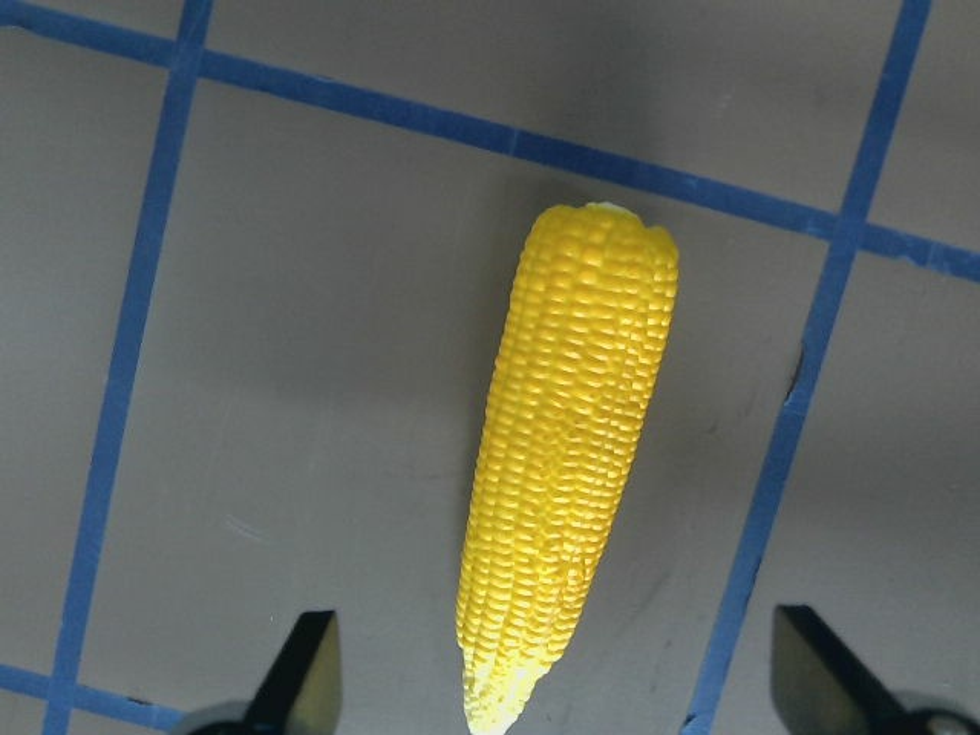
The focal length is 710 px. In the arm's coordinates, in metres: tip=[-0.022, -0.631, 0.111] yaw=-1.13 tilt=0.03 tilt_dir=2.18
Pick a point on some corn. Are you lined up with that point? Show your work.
Corn: at (584, 343)
Where the gripper would land: (541, 539)
Gap right in the picture ≈ 0.013 m
Gap up in the picture ≈ 0.060 m
Picture right, in the arm's axes = (cos(yaw), sin(yaw)) = (cos(-1.13), sin(-1.13)) = (0.427, -0.904)
Picture up, in the arm's axes = (-sin(yaw), cos(yaw)) = (0.904, 0.427)
Move = gap right × picture right + gap up × picture up = 0.013 × (0.427, -0.904) + 0.060 × (0.904, 0.427) = (0.060, 0.014) m
Goal = tip + move = (-0.022, -0.631) + (0.060, 0.014) = (0.038, -0.617) m
Length of the move = √(0.060² + 0.014²) = 0.062 m
Lined up (within 0.02 m)? 0.062 ≥ 0.02, so no
